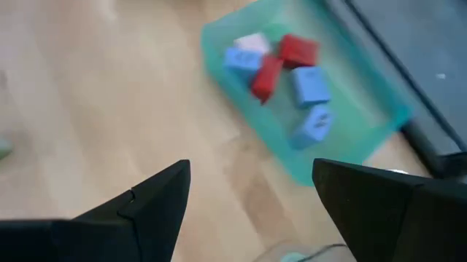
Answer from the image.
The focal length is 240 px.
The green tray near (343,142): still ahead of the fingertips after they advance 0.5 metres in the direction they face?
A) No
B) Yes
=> A
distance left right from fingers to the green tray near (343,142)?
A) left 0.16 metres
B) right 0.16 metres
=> B
